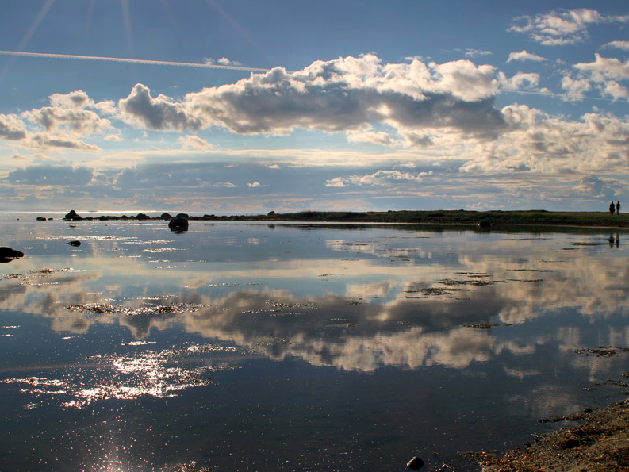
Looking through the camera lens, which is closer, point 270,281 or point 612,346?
point 612,346

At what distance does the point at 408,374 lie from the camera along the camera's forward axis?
10021 mm

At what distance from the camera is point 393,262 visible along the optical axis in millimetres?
30432

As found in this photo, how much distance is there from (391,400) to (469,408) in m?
1.36

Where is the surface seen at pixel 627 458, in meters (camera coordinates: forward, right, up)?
(6.03, 3.99, -2.84)

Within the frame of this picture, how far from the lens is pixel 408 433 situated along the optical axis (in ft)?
24.8

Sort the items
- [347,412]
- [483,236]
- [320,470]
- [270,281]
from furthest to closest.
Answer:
[483,236] > [270,281] > [347,412] > [320,470]

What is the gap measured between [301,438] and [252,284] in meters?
14.6

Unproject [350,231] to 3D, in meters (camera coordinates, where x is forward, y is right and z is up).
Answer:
(78.97, 5.92, 0.77)

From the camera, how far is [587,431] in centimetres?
726

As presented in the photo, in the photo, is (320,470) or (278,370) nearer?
(320,470)

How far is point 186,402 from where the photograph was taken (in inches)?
346

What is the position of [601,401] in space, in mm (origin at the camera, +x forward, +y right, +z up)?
(8658, 5252, -3019)

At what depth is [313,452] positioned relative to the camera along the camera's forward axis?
7036mm

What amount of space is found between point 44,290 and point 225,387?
14.5 metres

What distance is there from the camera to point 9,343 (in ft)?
41.1

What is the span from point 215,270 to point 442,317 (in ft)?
50.4

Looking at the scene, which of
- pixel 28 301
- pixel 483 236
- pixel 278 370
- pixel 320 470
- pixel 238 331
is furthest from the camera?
pixel 483 236

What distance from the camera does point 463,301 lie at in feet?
58.3

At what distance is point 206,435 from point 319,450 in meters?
1.83

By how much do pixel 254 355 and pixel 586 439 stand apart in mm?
7001

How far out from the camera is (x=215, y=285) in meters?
21.4
